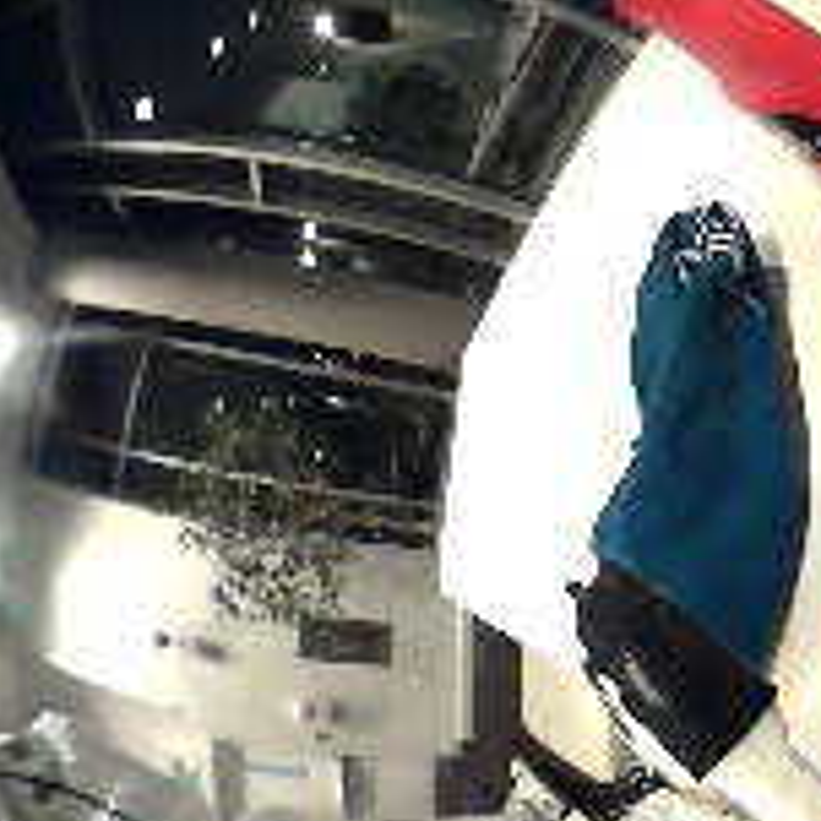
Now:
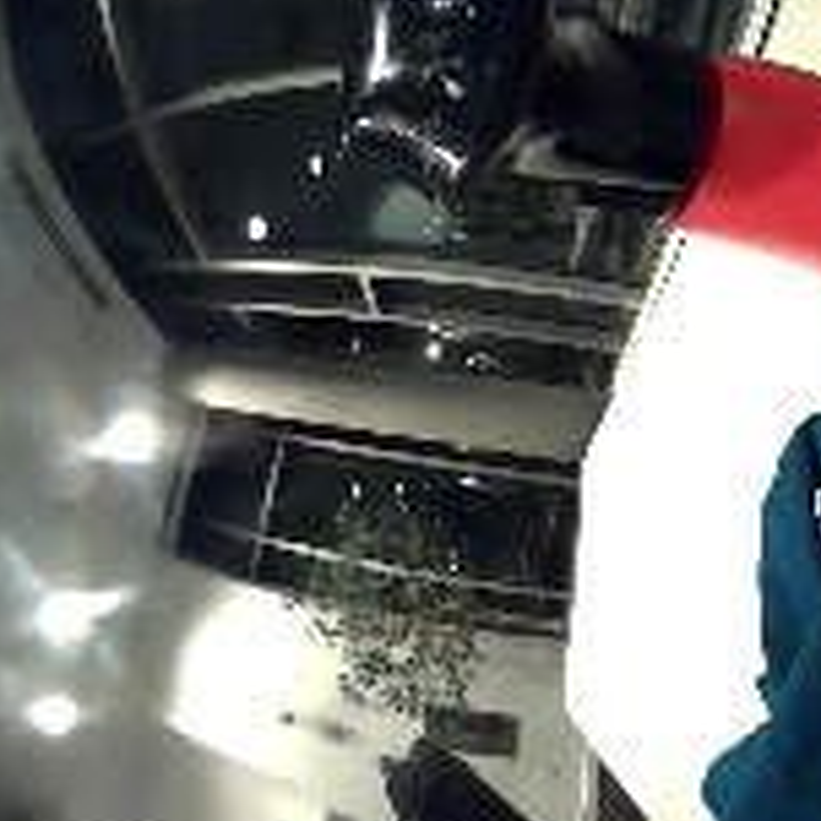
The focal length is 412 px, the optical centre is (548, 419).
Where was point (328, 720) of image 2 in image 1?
[204, 639]
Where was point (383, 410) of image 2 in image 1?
[256, 309]
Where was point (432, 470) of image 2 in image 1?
[303, 376]
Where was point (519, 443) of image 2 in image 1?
[392, 348]
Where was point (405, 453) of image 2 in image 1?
[276, 357]
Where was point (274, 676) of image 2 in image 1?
[146, 597]
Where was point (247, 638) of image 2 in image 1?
[116, 558]
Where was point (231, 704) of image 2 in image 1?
[103, 630]
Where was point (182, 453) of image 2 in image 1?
[46, 357]
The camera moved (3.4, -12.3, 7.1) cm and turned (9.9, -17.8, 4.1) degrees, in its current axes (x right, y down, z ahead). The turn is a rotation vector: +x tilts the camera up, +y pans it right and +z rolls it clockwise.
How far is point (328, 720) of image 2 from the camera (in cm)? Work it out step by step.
Same point in image 1: (204, 639)
Lens distortion: too large to triangulate
Estimated depth ≈ 251.7 cm
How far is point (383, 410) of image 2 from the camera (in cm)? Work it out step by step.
Same point in image 1: (256, 309)
Lens distortion: too large to triangulate
Estimated depth ≈ 303.0 cm
